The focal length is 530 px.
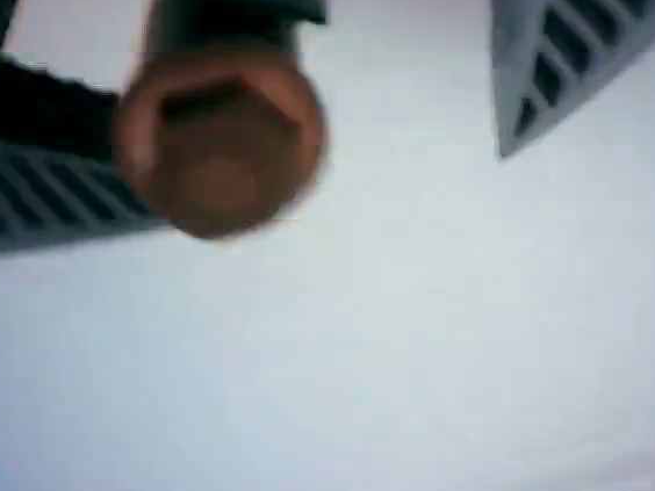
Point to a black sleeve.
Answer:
[234,7]

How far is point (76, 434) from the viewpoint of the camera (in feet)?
0.65

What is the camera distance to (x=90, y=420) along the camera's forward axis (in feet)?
0.67

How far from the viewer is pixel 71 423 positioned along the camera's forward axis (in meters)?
0.20

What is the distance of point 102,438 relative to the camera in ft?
0.66

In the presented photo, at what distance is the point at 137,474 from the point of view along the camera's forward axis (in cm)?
19.7
